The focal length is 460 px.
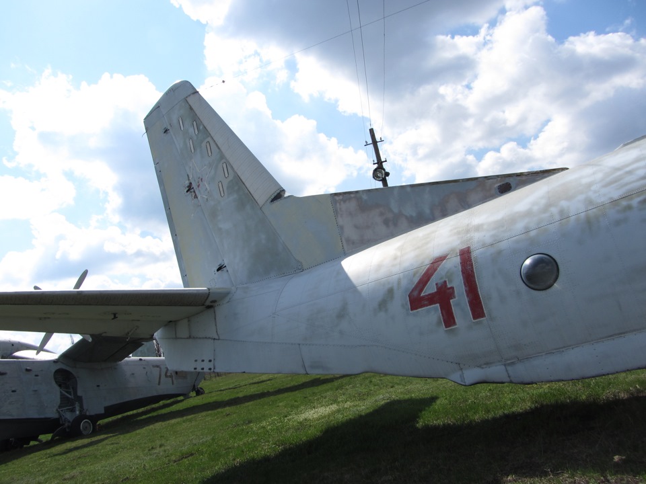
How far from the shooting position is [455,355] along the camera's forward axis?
5.11 metres

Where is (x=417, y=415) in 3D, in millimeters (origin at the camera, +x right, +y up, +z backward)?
(1546, -2834, -7594)

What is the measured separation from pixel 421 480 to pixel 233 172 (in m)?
6.13

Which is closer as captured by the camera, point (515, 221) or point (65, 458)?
point (515, 221)

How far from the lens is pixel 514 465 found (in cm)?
442

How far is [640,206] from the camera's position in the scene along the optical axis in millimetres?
4176

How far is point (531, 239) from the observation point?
472cm

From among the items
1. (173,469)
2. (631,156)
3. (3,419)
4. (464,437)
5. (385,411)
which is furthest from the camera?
(3,419)

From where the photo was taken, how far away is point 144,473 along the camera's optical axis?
736cm

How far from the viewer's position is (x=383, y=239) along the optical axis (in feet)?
22.3

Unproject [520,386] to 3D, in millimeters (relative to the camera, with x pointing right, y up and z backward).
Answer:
(3512, -2567, -8258)

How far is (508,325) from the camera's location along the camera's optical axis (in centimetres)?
474

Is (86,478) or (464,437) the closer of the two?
(464,437)

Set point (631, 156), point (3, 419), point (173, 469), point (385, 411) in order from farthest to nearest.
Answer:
1. point (3, 419)
2. point (385, 411)
3. point (173, 469)
4. point (631, 156)

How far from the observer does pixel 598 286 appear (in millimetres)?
4270

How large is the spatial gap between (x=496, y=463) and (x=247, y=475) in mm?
3113

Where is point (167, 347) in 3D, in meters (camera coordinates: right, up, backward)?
(-2.71, -1.84, -8.12)

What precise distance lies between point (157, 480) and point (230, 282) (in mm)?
3352

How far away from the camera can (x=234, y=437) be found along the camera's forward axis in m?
8.99

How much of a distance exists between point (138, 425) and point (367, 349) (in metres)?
13.9

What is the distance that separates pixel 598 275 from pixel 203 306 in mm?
5685

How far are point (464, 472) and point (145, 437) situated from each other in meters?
10.6

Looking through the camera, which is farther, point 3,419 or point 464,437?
point 3,419
